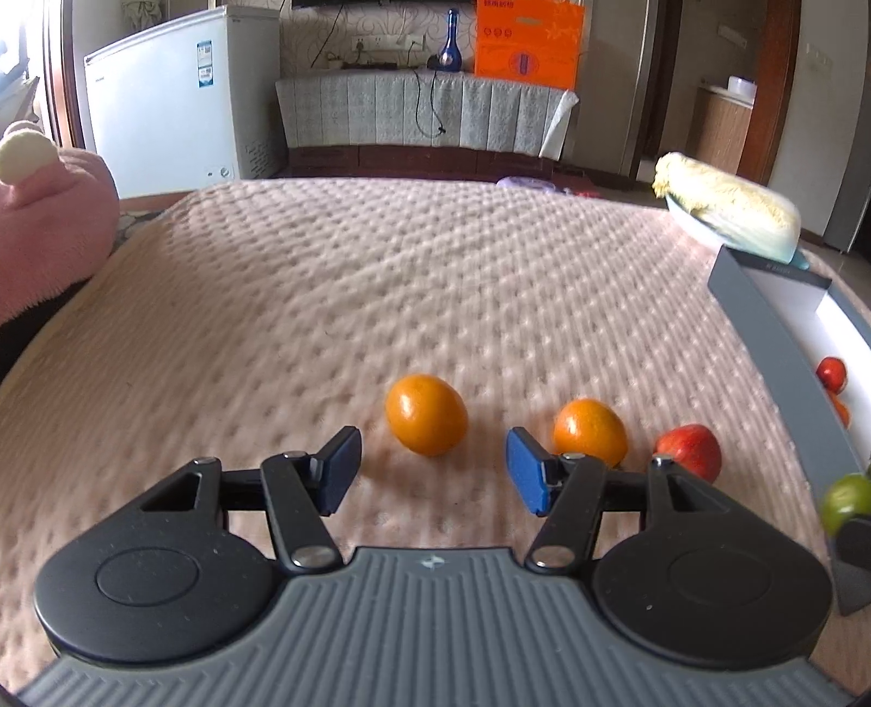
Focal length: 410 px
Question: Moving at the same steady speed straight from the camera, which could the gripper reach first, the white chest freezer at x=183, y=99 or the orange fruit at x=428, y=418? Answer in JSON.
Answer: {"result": "the orange fruit"}

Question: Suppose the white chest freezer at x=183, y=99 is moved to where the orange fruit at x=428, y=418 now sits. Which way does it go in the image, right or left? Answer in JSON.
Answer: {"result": "right"}

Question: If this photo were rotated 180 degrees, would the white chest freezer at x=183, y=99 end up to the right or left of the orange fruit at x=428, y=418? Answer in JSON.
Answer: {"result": "right"}

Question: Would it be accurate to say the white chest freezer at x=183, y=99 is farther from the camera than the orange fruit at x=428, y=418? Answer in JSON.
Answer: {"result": "yes"}

